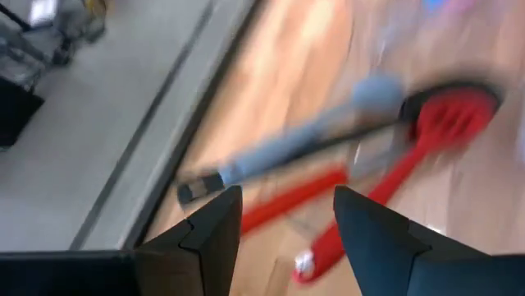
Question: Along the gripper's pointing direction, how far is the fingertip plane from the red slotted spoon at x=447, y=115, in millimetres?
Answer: About 176 millimetres.

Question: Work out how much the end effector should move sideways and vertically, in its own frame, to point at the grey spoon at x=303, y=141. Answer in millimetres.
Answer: Right by 26 millimetres; down by 21 millimetres.

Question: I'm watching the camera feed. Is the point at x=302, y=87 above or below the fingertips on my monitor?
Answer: Above.

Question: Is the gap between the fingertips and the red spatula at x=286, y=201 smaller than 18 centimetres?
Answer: Yes.

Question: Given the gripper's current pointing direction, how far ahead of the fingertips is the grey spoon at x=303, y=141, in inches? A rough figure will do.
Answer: About 6 inches.

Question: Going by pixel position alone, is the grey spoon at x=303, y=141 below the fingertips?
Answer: No.

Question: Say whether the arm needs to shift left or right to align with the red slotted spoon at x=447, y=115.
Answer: Right.

